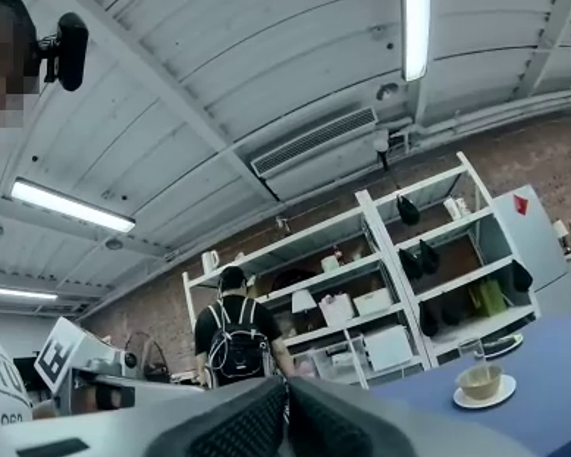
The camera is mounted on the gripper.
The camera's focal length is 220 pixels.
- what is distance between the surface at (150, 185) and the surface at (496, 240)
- Measured in 3D, the distance from the surface at (150, 185) to the surface at (496, 240) is 3.27 metres.
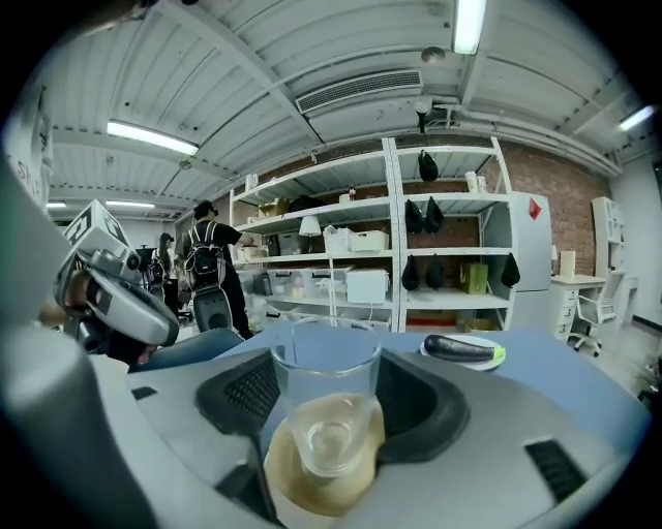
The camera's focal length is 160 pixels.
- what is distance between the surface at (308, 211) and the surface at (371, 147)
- Measured in 3D, the distance from the surface at (308, 211) to the surface at (371, 147) is 1.29 metres.
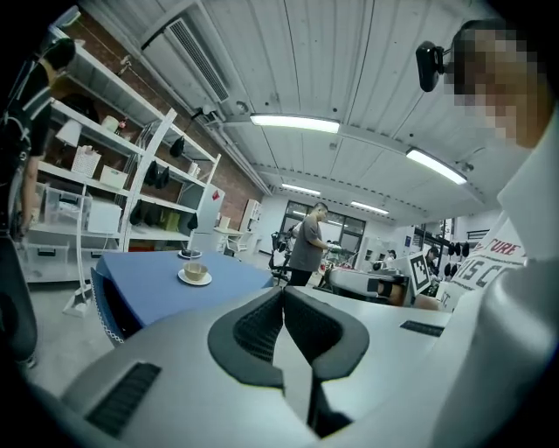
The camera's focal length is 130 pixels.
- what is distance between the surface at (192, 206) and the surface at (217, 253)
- Measured in 3D, the distance from the surface at (192, 206) to the surface at (217, 253) is 1.32 metres.
